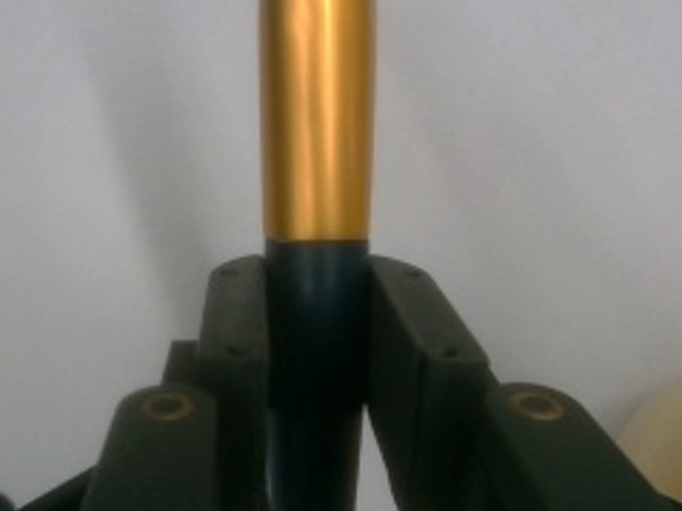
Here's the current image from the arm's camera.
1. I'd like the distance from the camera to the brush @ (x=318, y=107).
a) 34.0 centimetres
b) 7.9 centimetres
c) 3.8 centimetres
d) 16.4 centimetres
b
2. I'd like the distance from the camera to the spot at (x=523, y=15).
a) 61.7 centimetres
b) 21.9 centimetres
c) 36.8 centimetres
b
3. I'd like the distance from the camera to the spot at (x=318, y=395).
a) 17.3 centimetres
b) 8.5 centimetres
b
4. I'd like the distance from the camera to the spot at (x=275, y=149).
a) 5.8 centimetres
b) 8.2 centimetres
b
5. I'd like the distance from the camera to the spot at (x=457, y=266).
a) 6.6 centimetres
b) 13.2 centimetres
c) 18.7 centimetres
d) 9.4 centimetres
c
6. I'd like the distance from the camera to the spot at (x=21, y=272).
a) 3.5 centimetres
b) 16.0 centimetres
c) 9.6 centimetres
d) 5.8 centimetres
b
